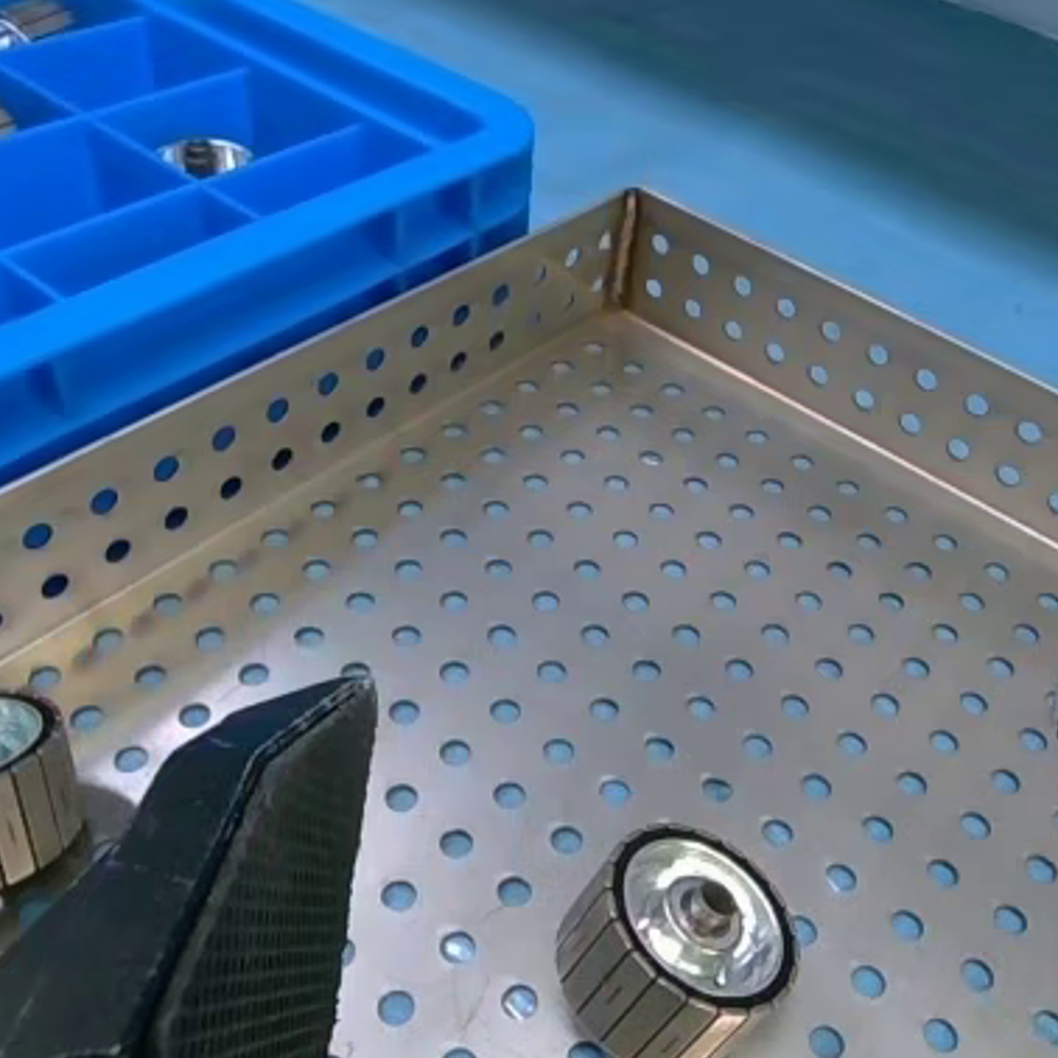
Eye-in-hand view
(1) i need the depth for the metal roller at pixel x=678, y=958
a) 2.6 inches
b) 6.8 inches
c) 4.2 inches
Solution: b
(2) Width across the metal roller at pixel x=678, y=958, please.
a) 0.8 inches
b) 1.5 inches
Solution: b
